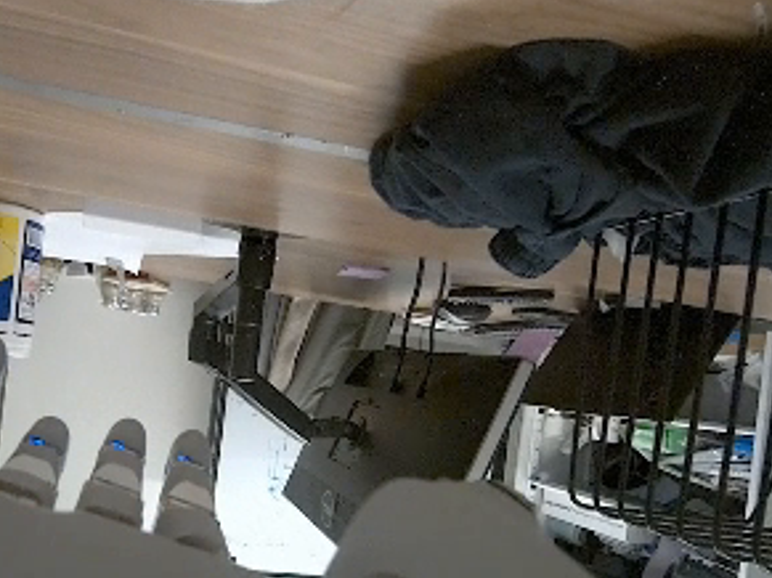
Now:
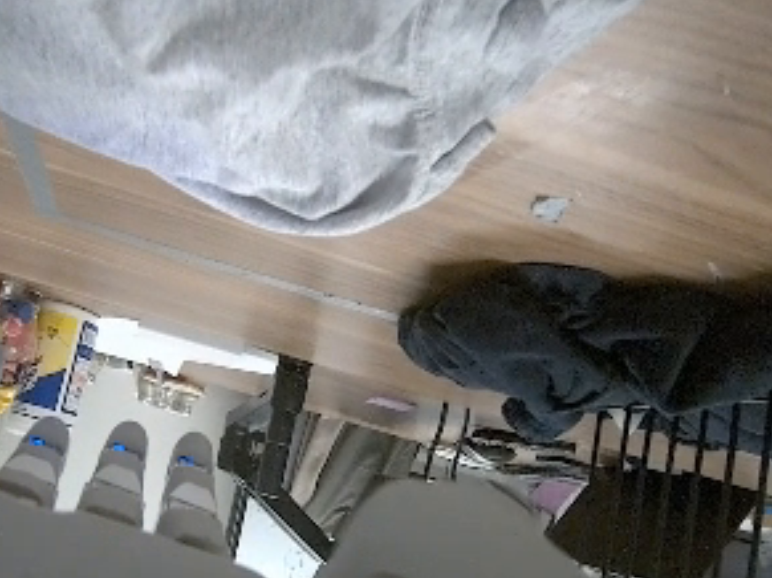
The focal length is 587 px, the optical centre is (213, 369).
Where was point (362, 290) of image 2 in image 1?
[326, 122]
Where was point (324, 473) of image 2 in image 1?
[301, 355]
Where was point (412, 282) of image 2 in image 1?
[385, 98]
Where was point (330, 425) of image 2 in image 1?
[303, 307]
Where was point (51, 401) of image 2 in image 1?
[3, 311]
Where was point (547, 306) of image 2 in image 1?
[549, 97]
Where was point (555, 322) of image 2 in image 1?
[558, 116]
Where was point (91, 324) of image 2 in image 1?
[35, 223]
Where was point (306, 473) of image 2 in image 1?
[282, 358]
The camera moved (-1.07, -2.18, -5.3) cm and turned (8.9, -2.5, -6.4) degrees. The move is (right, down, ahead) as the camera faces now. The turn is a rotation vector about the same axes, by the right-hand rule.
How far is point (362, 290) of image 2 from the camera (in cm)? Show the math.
In image 1: (326, 122)
Lens distortion: small, but non-square pixels can throw off triangulation
Depth by eye ≈ 43.8 cm
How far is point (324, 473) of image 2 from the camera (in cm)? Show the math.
In image 1: (301, 355)
Lens distortion: small, but non-square pixels can throw off triangulation
Depth by eye ≈ 175.4 cm
